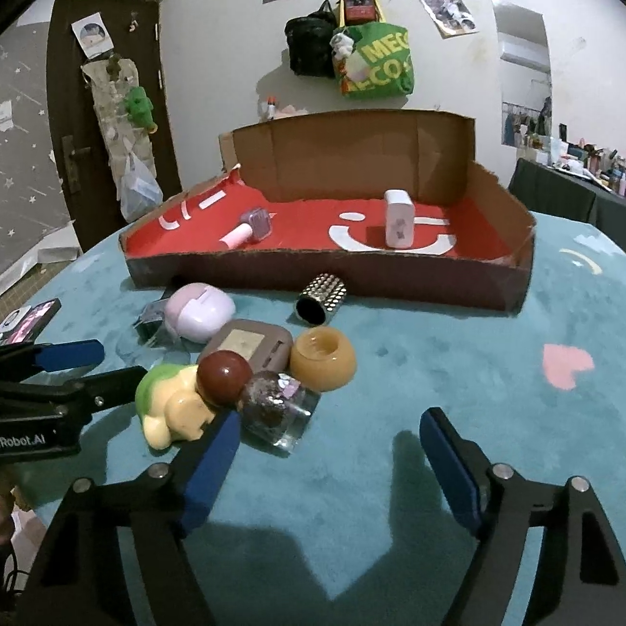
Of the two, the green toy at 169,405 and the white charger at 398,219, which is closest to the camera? green toy
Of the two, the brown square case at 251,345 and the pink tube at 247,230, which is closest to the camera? brown square case
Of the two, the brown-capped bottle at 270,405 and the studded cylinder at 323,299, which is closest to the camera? brown-capped bottle
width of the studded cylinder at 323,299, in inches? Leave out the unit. 1.0
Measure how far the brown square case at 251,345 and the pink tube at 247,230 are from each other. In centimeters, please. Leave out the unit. 17.4
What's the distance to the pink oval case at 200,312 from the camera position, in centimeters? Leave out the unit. 17.3
